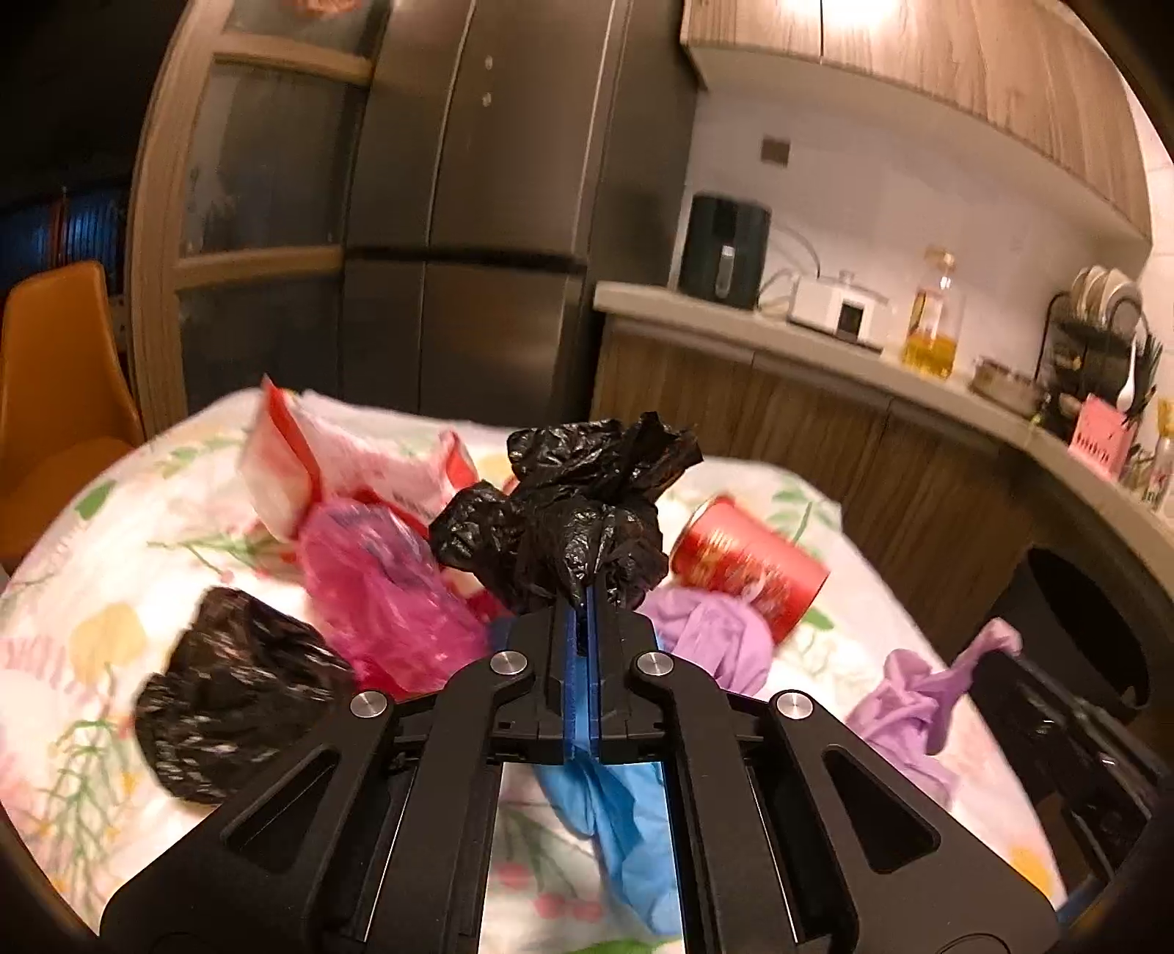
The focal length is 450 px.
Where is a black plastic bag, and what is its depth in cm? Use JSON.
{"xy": [577, 521], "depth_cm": 11.9}
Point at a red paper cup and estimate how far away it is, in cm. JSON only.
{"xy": [723, 551], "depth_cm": 23.7}
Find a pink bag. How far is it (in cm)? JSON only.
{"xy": [385, 610], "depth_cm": 13.9}
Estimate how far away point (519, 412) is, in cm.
91.4
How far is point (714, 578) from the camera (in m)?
0.238
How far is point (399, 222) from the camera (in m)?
0.876
